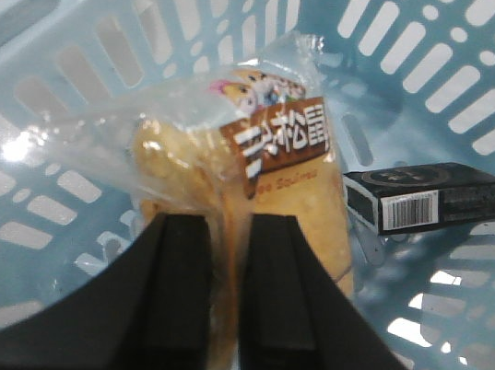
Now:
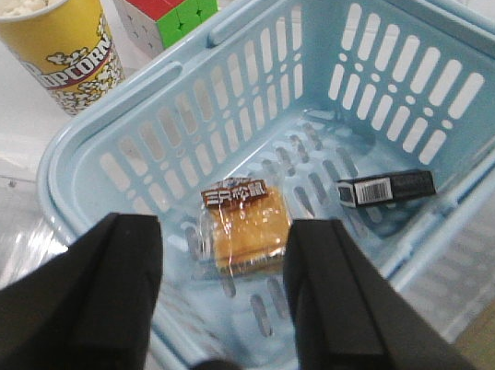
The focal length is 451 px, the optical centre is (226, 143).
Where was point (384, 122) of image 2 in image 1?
[427, 84]
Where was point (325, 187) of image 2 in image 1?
hidden
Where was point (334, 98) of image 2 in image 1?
[346, 35]
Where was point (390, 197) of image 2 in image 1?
[435, 221]
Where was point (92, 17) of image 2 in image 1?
out of view
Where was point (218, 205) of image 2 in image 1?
hidden
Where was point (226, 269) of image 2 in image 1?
hidden
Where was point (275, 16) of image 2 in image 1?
out of view
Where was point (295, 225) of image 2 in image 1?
on the gripper
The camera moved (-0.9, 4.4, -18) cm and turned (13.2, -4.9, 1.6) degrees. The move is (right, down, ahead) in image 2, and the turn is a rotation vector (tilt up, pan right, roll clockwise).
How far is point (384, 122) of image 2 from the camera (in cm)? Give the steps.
In image 1: (427, 84)
Lens distortion: small
Corrected for the turn = (427, 84) rotated by (-13.2, 4.9, -1.6) degrees = (474, 182)
Parallax in x = 474 - 384 = 90 px
Pixels from centre = 474 - 226 = 248 px
Depth = (focal length * move right - pixels from centre * move ahead) / parallax = (451 * (-0.9) - 248 * (-18)) / 90 = (-405.9 - (-4464)) / 90 = 4058.1 / 90 = 45.1 cm
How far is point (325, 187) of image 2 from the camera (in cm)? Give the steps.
In image 1: hidden, so can't triangulate
Depth by eye: about 46.5 cm
